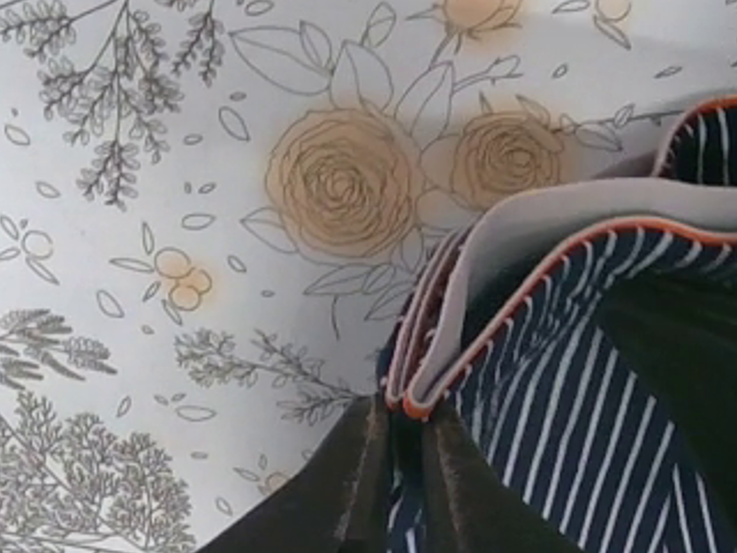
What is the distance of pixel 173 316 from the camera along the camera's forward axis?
0.25 meters

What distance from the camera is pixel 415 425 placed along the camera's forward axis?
142mm

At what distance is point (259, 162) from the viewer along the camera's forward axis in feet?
0.75

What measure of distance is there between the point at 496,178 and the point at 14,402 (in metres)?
0.15

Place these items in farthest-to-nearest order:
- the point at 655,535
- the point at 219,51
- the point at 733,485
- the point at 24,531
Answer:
the point at 24,531 → the point at 219,51 → the point at 655,535 → the point at 733,485

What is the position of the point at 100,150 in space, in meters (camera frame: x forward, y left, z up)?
(0.233, 0.068, 0.032)

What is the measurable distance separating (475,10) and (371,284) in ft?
0.24

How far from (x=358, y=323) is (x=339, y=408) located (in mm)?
27

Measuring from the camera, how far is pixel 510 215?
16.4cm

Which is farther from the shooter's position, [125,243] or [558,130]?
[125,243]

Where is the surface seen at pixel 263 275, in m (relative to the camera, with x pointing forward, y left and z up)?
(0.240, 0.027, 0.000)

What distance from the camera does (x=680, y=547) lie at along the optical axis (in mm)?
199

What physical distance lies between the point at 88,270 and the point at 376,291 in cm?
7.8

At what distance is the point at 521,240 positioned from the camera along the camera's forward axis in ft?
0.54

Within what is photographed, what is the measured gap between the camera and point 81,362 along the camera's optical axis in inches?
10.12

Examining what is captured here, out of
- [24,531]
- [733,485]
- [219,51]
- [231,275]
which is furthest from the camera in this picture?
[24,531]

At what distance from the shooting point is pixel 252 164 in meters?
0.23

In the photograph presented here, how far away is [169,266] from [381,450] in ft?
0.43

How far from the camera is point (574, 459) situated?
0.638ft

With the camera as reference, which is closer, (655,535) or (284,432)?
(655,535)

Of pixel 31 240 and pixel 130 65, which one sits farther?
pixel 31 240

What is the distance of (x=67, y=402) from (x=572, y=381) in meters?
0.15

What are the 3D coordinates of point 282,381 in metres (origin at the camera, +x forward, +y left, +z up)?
(0.251, 0.024, -0.029)
